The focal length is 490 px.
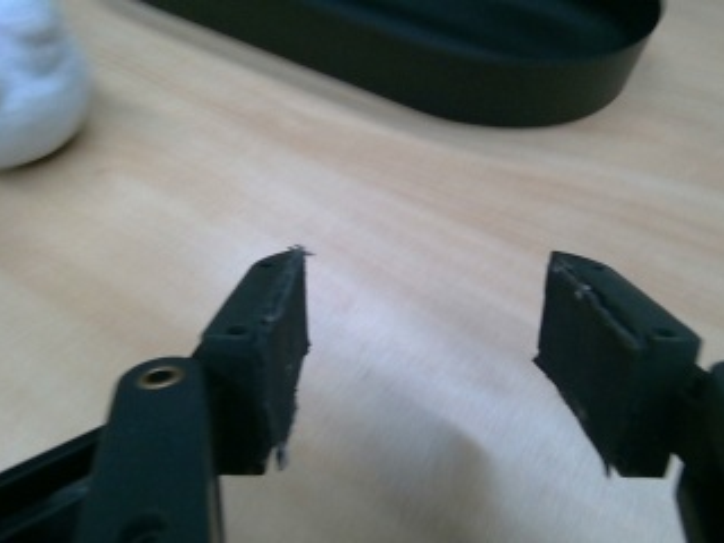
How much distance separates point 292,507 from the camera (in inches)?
4.49

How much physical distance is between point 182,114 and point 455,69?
0.11 meters

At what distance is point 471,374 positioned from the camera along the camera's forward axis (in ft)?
0.44

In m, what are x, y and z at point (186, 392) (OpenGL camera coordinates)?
(-0.023, -0.016, -0.065)

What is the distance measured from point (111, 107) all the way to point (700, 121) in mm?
245

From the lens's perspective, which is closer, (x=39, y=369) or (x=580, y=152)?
(x=39, y=369)

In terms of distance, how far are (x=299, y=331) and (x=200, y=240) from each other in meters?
0.08

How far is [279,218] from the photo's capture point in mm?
165

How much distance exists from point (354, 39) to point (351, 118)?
0.099ft

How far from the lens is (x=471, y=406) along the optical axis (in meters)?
0.13

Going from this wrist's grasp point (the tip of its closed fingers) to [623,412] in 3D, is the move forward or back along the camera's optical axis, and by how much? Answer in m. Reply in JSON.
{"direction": "back", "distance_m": 0.040}

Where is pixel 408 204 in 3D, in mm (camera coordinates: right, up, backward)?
(16, 23, -171)

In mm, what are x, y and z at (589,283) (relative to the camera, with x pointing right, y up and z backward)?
(40, -2, -84)

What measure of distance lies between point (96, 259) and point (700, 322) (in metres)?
0.19

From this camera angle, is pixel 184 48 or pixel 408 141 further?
pixel 184 48

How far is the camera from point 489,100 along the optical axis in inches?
7.36

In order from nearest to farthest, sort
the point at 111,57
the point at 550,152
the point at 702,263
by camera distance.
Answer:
the point at 702,263
the point at 550,152
the point at 111,57

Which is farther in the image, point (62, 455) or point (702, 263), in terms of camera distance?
point (702, 263)

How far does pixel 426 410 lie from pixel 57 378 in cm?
9.6

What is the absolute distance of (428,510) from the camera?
114 millimetres

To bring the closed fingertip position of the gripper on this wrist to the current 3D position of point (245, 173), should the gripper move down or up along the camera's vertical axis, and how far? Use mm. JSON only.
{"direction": "up", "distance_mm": 41}

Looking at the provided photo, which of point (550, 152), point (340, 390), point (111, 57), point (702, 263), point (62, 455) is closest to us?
point (62, 455)

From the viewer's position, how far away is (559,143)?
0.19 m

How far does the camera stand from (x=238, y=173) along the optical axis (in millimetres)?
176

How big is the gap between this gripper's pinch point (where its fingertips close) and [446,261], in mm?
48

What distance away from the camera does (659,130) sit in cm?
20.2

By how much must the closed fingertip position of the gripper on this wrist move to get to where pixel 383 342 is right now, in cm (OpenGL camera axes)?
(-0.8, -1.4, -2.8)
